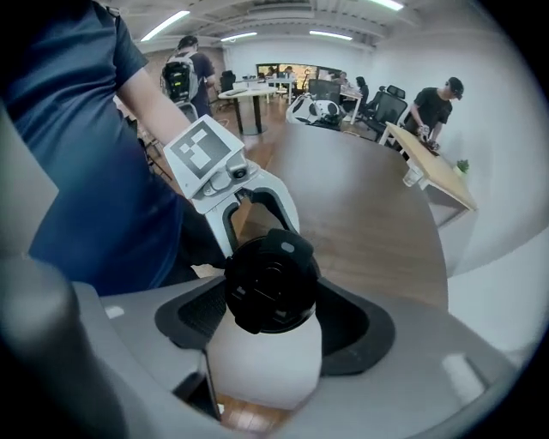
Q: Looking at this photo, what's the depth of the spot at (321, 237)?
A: 0.33 meters
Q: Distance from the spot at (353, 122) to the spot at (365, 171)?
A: 3.03 meters
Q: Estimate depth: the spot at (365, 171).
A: 0.47 meters
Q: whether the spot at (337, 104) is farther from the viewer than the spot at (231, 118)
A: no
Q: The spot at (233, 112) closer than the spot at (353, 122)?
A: no
